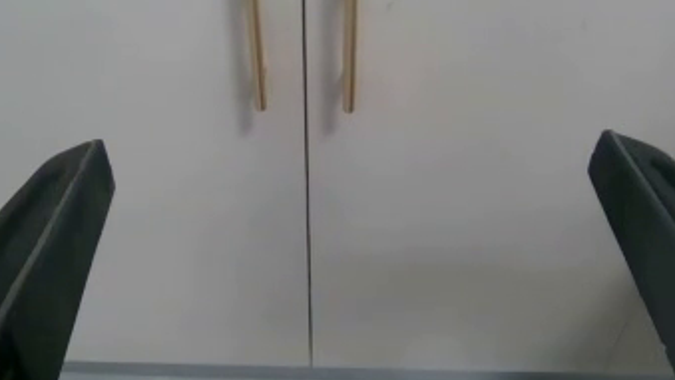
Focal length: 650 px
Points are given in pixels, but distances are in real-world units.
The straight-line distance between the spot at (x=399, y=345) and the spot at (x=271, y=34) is 18.8 inches.
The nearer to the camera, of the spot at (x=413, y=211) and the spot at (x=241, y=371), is the spot at (x=413, y=211).
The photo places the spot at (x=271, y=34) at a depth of 22.2 inches.
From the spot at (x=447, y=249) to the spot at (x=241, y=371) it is 16.3 inches.
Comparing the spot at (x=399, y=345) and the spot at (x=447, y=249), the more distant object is the spot at (x=399, y=345).
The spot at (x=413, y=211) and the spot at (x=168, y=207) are 10.5 inches apart.
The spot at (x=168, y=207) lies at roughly 27.5 inches from the camera.
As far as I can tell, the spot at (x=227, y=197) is 27.2 inches from the camera.
